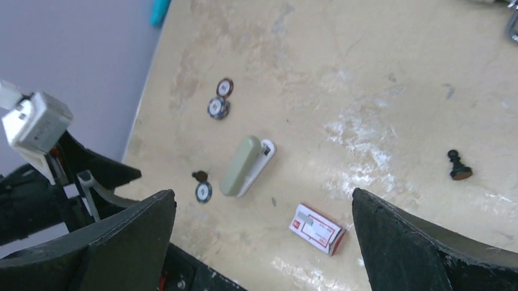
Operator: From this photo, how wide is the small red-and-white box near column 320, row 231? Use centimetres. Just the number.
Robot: 4.0
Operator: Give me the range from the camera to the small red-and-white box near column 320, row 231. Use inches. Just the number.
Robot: 15.9
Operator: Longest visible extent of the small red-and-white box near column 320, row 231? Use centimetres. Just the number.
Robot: 7.0
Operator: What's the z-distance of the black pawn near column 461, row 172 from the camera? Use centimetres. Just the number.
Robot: 32.3
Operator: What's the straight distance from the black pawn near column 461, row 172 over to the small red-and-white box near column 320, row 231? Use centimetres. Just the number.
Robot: 17.6
